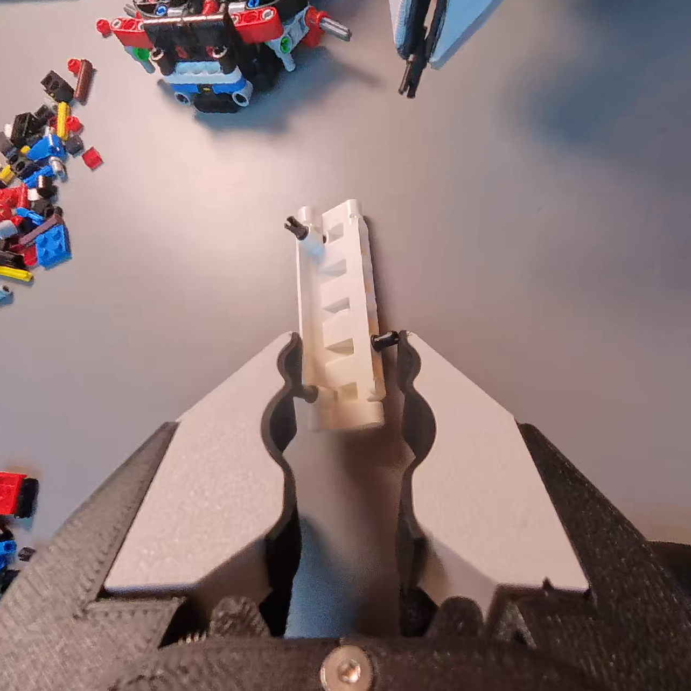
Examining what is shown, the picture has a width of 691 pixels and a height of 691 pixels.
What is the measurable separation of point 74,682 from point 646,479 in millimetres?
142

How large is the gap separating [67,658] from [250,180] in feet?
0.61

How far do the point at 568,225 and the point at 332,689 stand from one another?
15.7cm

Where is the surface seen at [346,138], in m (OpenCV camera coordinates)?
(0.000, -0.088, 0.194)

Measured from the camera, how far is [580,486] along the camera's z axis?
0.254 ft

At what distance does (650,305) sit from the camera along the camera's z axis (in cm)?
13.9

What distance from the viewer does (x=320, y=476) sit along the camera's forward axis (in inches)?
5.89

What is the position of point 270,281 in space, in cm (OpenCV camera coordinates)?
(-3.1, -2.5, 18.1)

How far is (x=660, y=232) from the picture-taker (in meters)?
0.15

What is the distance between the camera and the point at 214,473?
0.08 m

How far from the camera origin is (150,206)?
212 mm

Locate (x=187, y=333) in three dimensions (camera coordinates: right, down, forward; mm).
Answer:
(-67, -4, 184)

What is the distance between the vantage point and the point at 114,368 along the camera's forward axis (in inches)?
7.40

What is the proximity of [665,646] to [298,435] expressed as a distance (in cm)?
11.9

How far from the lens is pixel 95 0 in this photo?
277mm

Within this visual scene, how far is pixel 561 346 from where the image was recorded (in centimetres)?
14.2
